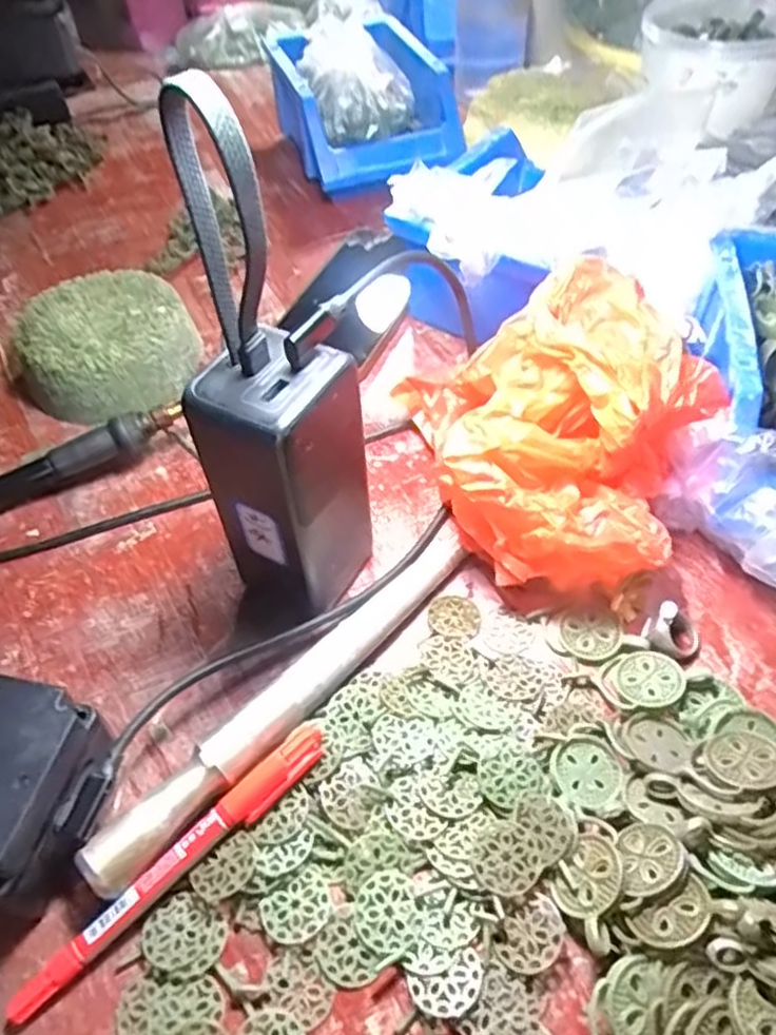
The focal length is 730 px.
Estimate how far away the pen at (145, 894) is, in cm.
27.7
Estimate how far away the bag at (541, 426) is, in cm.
36.5
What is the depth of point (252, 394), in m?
0.261
